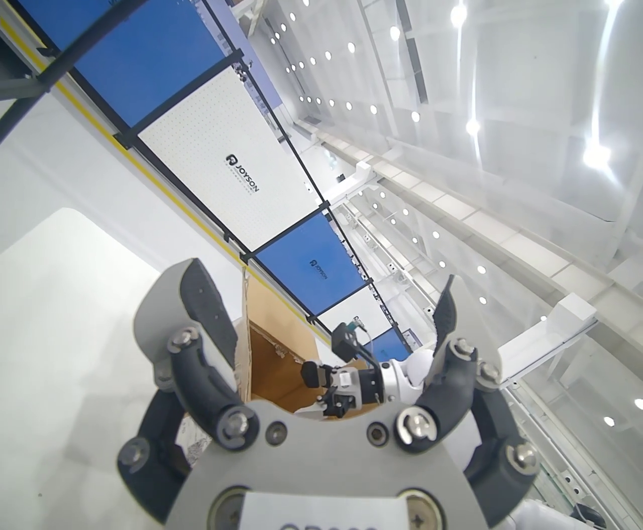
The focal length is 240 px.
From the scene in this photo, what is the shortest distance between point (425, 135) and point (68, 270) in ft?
34.799

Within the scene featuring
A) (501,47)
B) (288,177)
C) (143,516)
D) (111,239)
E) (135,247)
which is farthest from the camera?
(501,47)

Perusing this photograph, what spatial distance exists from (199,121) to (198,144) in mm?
184

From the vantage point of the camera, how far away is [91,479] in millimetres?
244

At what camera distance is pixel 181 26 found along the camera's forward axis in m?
1.571

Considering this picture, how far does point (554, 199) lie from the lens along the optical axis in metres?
6.596

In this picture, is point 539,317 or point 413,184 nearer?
point 539,317

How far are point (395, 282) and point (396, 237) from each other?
8.043 ft

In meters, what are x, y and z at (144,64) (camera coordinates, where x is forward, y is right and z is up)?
(1.629, -1.355, 1.476)

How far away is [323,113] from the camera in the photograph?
38.821 ft

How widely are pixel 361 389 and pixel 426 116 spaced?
10294 millimetres

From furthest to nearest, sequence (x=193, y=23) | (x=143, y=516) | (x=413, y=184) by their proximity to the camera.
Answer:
(x=413, y=184) → (x=193, y=23) → (x=143, y=516)

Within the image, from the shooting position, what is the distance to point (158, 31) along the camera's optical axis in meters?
1.547

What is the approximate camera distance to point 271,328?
0.505 m

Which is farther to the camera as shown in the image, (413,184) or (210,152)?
(413,184)

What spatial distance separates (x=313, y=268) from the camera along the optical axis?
318.0 cm

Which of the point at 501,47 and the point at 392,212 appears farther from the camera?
the point at 392,212

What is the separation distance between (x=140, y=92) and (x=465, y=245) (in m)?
9.719

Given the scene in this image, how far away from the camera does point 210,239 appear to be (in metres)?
2.281

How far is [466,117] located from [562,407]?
1033.1 cm

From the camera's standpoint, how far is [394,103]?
895.8 centimetres

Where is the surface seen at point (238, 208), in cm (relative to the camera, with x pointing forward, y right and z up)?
(243.5, -90.9, 58.9)

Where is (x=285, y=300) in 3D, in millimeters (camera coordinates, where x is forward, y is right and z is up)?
(3183, -556, -464)
